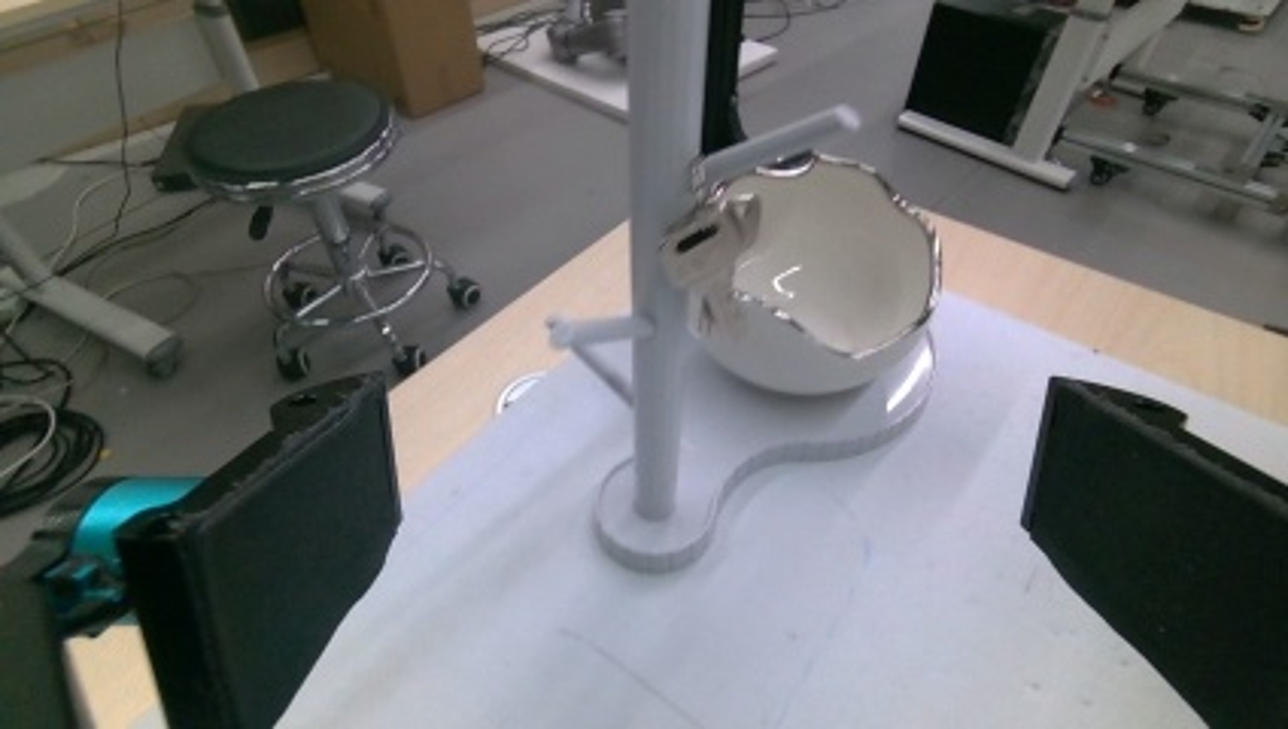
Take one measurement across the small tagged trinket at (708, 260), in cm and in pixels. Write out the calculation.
Real span ≈ 2.1 cm
Opposite edges: (664, 252), (733, 265)
Apparent span = √((733 - 664)² + (265 - 252)²) = 70 px
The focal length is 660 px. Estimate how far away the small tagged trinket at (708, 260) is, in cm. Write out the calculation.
Depth = focal length × real span / apparent span = 660 × 2.1 / 70 = 19.8 cm
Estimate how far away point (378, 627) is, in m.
0.287
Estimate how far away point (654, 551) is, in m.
0.298
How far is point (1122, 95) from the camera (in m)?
2.134
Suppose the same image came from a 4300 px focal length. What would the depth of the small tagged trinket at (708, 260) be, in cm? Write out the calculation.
Depth = focal length × real span / apparent span = 4300 × 2.1 / 70 = 129.0 cm
